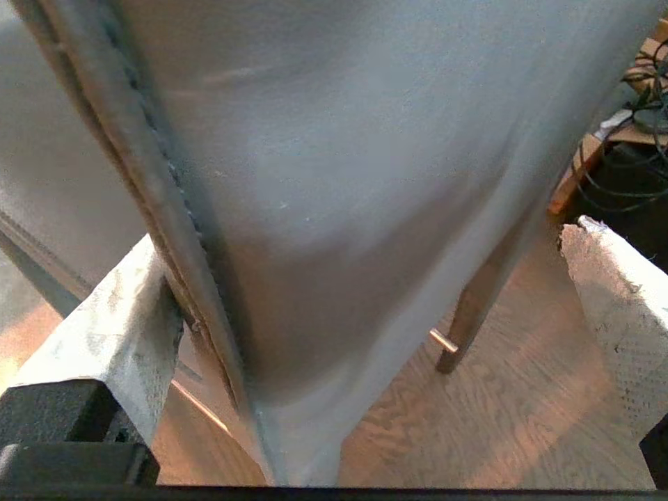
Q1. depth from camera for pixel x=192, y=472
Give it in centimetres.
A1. About 67.5 centimetres from the camera.

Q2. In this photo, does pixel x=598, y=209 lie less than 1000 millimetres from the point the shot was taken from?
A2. yep

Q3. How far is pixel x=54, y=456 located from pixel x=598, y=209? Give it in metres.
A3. That's roughly 0.930 metres.

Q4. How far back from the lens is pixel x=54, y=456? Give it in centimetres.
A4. Pixel x=54, y=456 sits about 6.9 centimetres away.

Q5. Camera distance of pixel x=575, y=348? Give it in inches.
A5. Around 33.3 inches.

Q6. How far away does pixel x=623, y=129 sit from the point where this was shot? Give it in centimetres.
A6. Approximately 73.8 centimetres.

